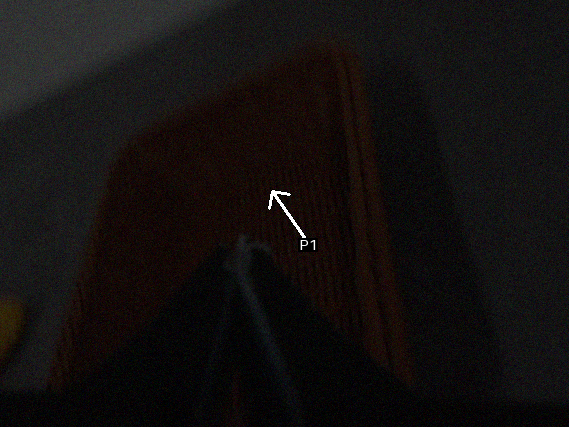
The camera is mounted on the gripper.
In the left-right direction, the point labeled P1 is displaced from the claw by 0.7 inches to the right.
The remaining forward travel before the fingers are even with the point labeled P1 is 11.8 inches.
